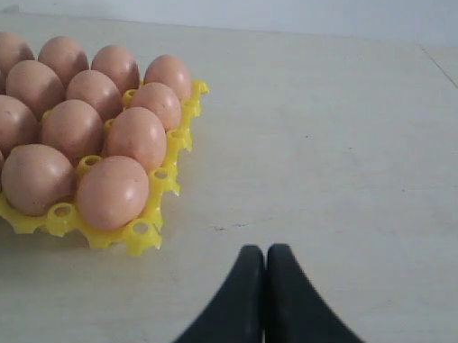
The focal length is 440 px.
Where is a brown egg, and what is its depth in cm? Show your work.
Pixel: (39, 176)
Endpoints: (19, 146), (52, 204)
Apparent span = √((52 − 19)² + (204 − 146)²) = 67 px
Real span ≈ 4.2 cm
Distance from the camera = focal length × real span / apparent span = 440 × 4.2 / 67 = 27.6 cm
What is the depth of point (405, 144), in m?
0.470
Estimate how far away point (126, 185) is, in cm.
28.5
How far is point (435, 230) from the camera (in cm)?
37.2
